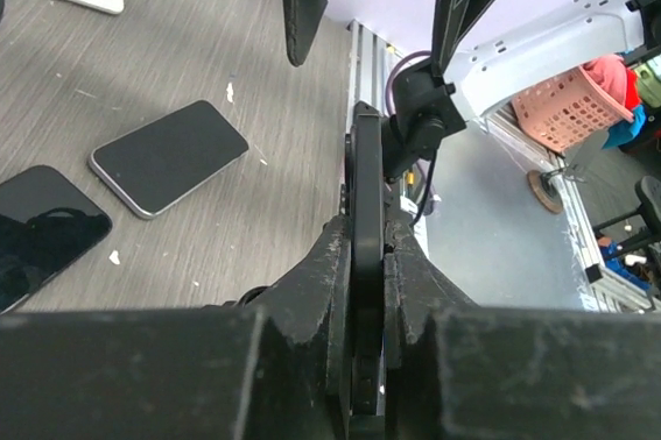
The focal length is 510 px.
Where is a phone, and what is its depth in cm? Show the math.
Position in the image: (156, 163)
Opposite edges: (147, 124), (193, 189)
Apparent span = sqrt((193 - 147)**2 + (189 - 124)**2) = 80 px
Actual span ~ 7.1 cm
Distance from the camera = focal length * actual span / apparent span = 510 * 7.1 / 80 = 45.3 cm
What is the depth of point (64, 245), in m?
0.341
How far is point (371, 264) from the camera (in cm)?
10.1
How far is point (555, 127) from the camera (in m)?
1.038
